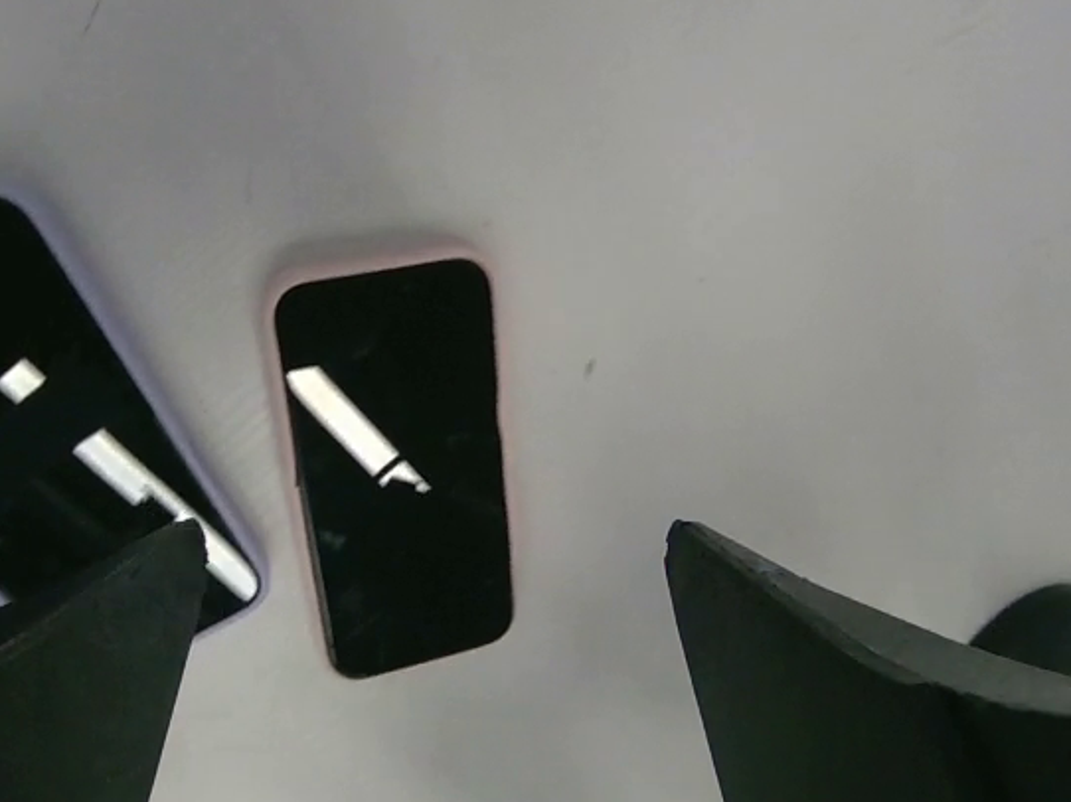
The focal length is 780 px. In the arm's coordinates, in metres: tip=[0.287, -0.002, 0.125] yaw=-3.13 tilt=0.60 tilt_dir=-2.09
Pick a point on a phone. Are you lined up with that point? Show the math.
Phone: pixel (388, 344)
Where the gripper would land if lowered straight down: (326, 381)
Gap right in the picture ≈ 0.020 m
Gap up in the picture ≈ 0.011 m
Picture right, in the arm's axes = (cos(yaw), sin(yaw)) = (cos(-3.13), sin(-3.13)) = (-1.000, -0.012)
Picture up, in the arm's axes = (-sin(yaw), cos(yaw)) = (0.012, -1.000)
Move = gap right * picture right + gap up * picture up = 0.020 * (-1.000, -0.012) + 0.011 * (0.012, -1.000) = (-0.020, -0.011) m
New position = tip + move = (0.287, -0.002) + (-0.020, -0.011) = (0.267, -0.013) m
Length of the move = sqrt((-0.020)^2 + (-0.011)^2) = 0.023 m
Lined up (within 0.02 m)? 0.023 >= 0.02, so no
